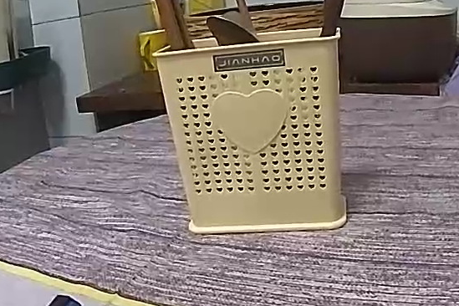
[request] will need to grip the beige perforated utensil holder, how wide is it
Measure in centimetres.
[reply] 13.0 cm
